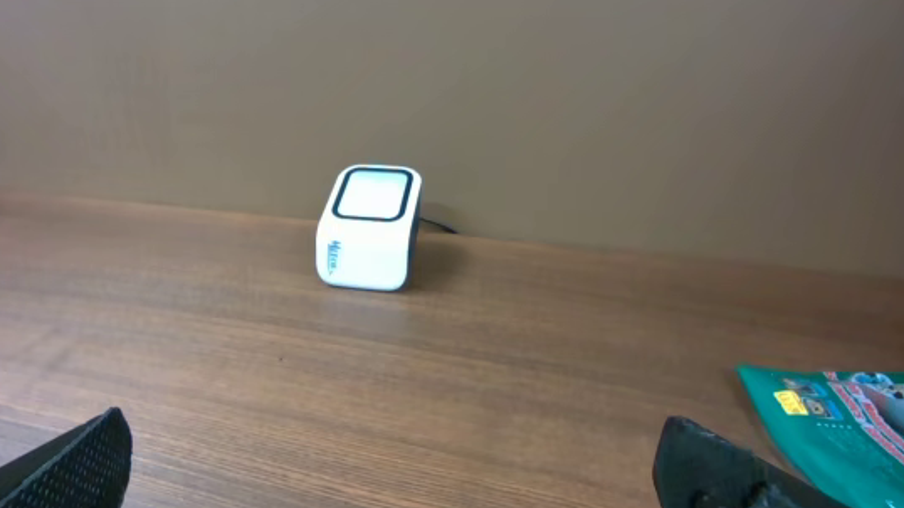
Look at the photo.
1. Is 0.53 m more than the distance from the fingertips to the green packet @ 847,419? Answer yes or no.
Yes.
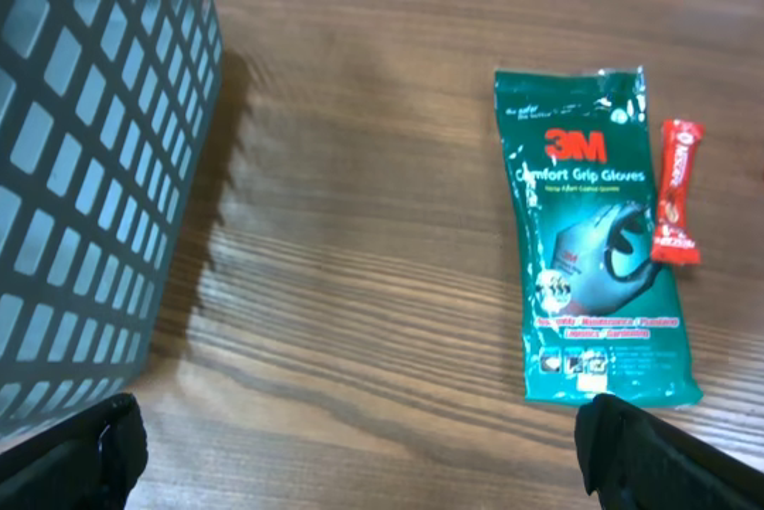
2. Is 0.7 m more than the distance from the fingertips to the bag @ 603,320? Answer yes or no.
Yes.
